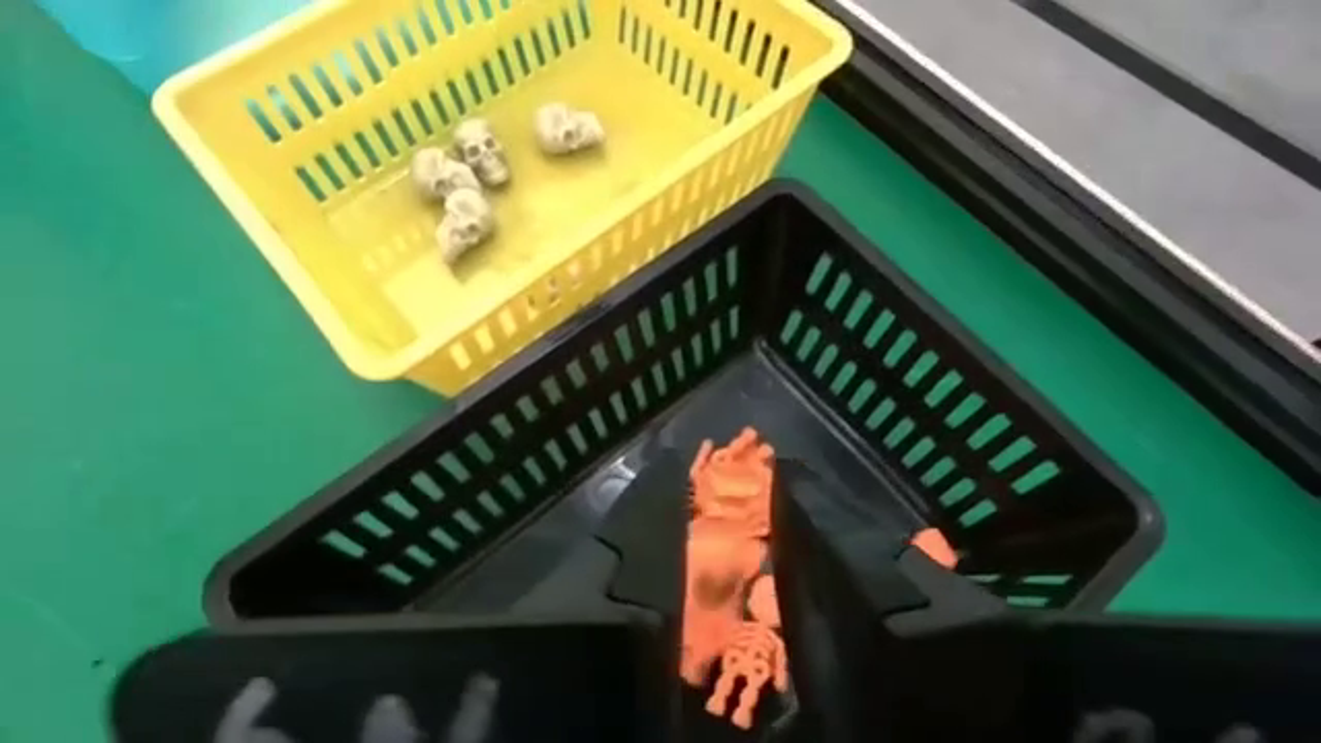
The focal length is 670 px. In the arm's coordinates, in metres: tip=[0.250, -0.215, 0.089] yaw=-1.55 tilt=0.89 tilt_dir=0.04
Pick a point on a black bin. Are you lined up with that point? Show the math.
Black bin: at (867, 362)
Where the gripper would land if lowered vertically: (713, 574)
Error right in the picture ≈ 0.042 m
Error up in the picture ≈ 0.054 m
Picture right, in the arm's axes = (cos(yaw), sin(yaw)) = (cos(-1.55), sin(-1.55)) = (0.021, -1.000)
Picture up, in the arm's axes = (-sin(yaw), cos(yaw)) = (1.000, 0.021)
Move = error right × picture right + error up × picture up = 0.042 × (0.021, -1.000) + 0.054 × (1.000, 0.021) = (0.055, -0.041) m
Target = tip + move = (0.250, -0.215) + (0.055, -0.041) = (0.305, -0.256) m
Distance to move = √(0.055² + (-0.041)²) = 0.069 m
Lined up (within 0.02 m)? 0.069 ≥ 0.02, so no
